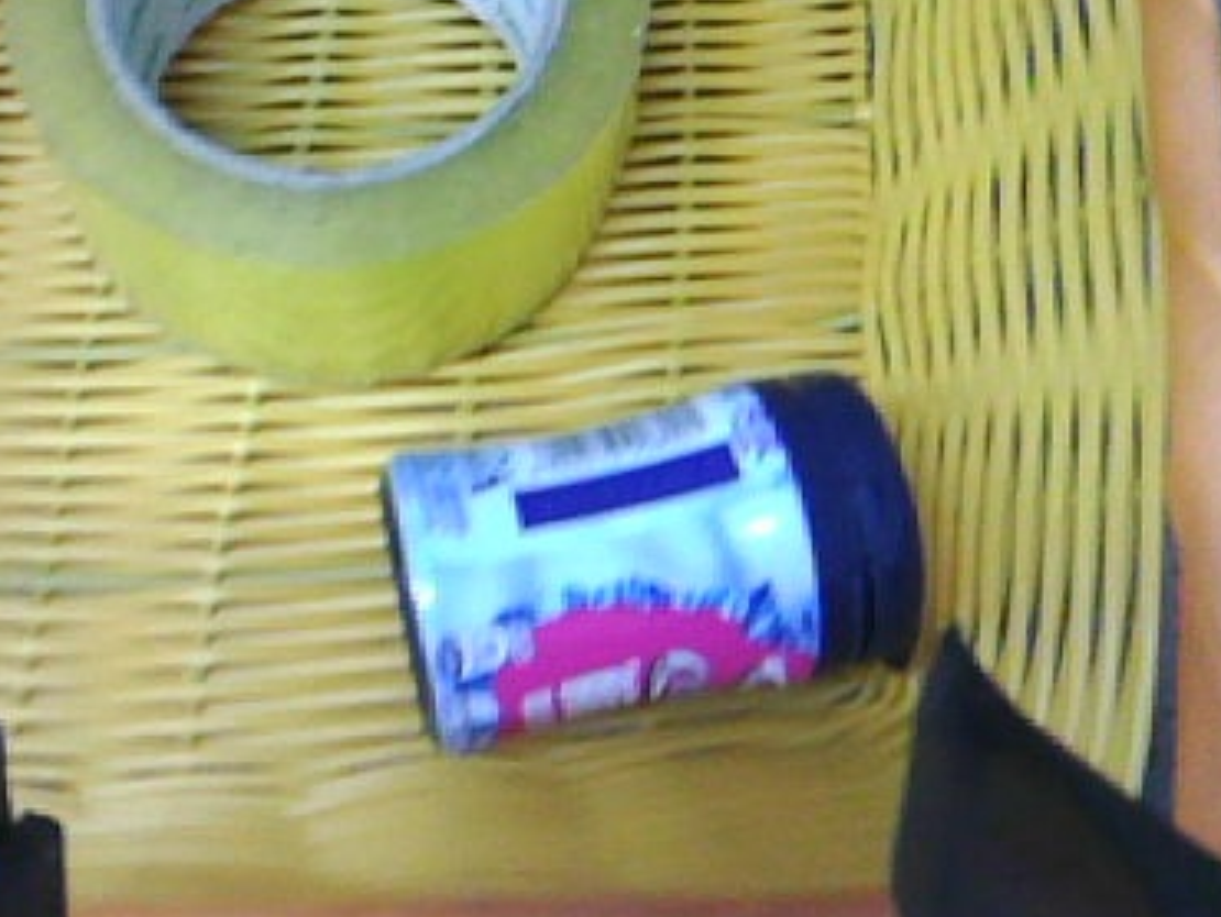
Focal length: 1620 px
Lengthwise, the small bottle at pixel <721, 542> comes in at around 7.8 cm.
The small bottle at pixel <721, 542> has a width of 4.3 cm.
